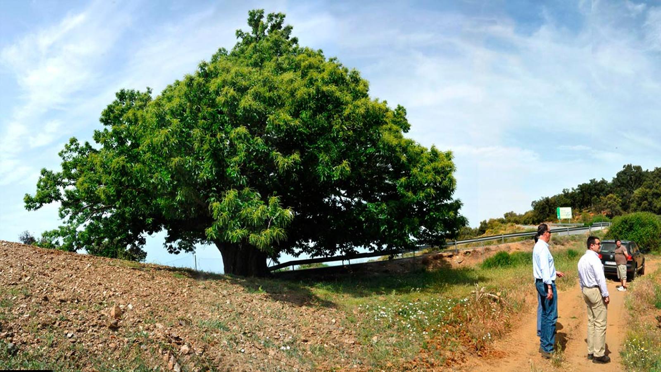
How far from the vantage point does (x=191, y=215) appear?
1738 centimetres

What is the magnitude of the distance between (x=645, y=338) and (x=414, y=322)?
16.8 ft

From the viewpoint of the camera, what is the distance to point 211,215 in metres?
18.0

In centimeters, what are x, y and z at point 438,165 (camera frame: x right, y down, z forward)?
(443, -84, 1995)

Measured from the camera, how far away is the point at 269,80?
16.9 m

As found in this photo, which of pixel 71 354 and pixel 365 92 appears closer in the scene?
pixel 71 354

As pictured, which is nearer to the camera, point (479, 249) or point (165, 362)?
point (165, 362)

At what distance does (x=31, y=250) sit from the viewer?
14.2 meters

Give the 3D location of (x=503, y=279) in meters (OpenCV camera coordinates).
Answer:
(6.97, 3.77, 19.61)

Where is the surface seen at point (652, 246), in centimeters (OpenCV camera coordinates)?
(2315, 436, 3500)

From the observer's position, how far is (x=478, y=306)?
44.6ft

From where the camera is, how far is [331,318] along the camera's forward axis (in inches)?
497

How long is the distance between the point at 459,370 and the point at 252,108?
975cm

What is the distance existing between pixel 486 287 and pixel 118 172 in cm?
1395

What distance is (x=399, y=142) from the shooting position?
1984 cm

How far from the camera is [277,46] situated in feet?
74.1

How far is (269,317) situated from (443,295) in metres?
7.47

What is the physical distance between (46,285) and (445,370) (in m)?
8.84

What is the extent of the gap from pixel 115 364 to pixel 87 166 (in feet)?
48.0

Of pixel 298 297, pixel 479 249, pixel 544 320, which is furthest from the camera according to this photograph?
pixel 479 249

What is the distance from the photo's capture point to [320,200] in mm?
20531

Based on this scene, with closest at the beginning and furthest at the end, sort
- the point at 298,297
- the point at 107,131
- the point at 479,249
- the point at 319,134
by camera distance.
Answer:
the point at 298,297, the point at 319,134, the point at 107,131, the point at 479,249

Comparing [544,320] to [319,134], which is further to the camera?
[319,134]
